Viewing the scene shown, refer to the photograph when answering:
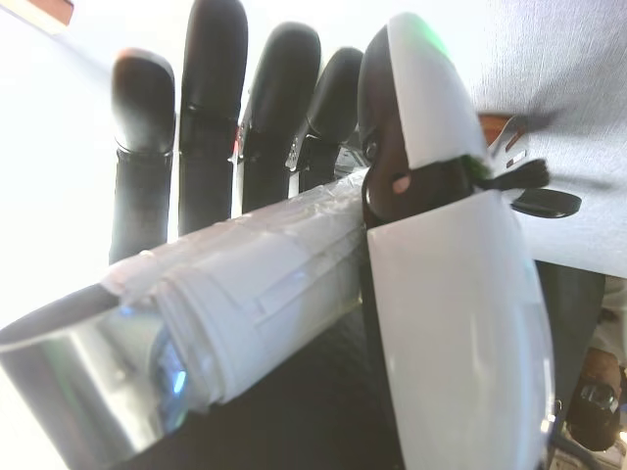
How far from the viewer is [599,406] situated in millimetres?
881

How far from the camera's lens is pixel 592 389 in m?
0.906
